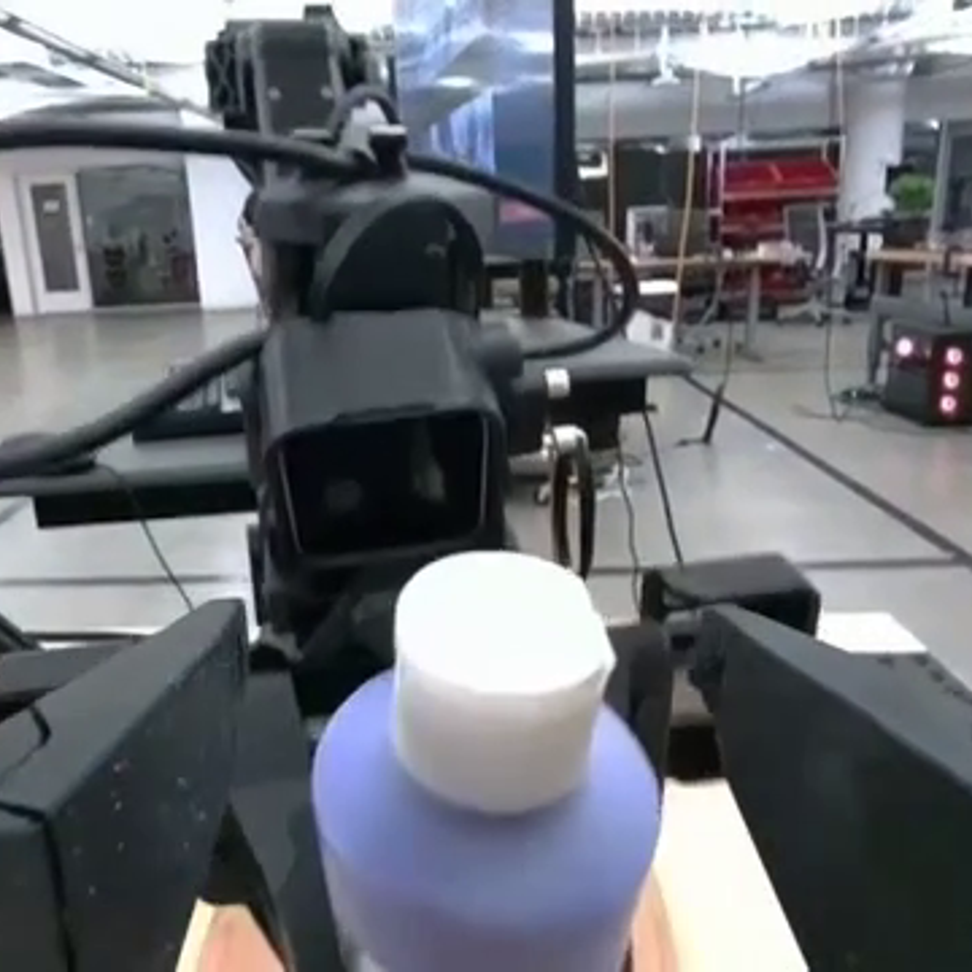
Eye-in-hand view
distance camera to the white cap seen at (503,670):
4 inches.
